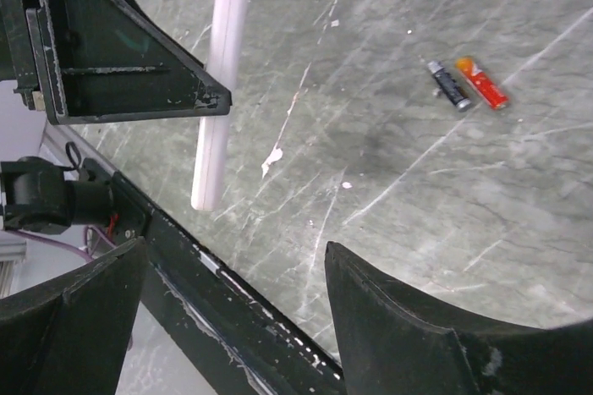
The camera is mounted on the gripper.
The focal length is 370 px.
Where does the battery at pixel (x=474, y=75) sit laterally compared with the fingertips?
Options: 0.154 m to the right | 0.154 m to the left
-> 0.154 m to the right
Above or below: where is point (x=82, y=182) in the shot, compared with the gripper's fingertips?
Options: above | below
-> above
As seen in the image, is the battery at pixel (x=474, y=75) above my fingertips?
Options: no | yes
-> yes
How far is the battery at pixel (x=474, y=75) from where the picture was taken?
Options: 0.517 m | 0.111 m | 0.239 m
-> 0.239 m
